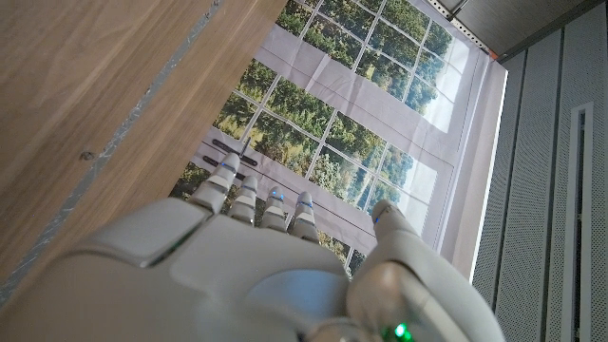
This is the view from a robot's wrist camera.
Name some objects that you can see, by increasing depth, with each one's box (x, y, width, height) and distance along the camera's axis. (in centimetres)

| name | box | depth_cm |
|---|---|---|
| printed window backdrop | [276, 0, 193, 117] | 76.7 |
| grey perforated panel | [495, 32, 65, 309] | 103.6 |
| grey perforated panel | [472, 52, 53, 254] | 121.6 |

